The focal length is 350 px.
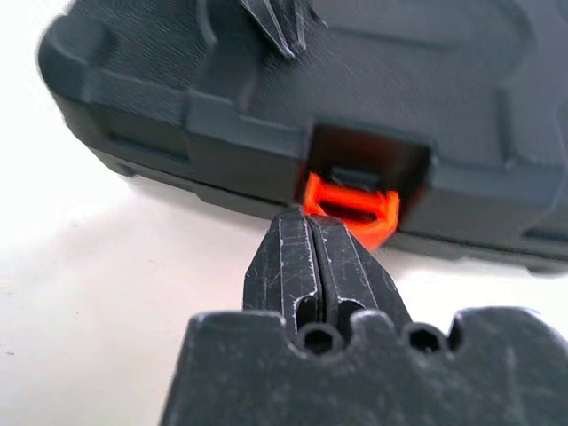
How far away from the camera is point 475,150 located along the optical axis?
9.8cm

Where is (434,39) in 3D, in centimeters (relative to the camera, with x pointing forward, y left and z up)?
(11.4, -5.1, 5.6)

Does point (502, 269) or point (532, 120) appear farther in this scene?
point (502, 269)

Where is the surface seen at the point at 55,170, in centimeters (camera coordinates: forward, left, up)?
(18.3, 11.8, 2.1)

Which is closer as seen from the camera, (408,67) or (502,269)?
(408,67)

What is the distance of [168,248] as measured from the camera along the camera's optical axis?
162mm

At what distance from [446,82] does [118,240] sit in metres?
0.15

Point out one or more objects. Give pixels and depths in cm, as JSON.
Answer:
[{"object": "orange latch", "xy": [352, 204], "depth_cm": 11.2}]

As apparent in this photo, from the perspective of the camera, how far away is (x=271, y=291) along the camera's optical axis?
0.06 m

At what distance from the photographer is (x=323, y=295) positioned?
6.6cm

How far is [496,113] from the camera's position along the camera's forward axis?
4.06 inches

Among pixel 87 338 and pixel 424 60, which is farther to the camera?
pixel 87 338

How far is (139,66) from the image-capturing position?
112 mm

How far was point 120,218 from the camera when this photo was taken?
0.557ft

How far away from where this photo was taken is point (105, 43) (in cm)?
11.4

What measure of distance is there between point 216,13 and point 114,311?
0.413 ft

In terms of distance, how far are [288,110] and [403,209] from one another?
1.88 inches

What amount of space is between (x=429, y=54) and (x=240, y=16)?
0.207 ft
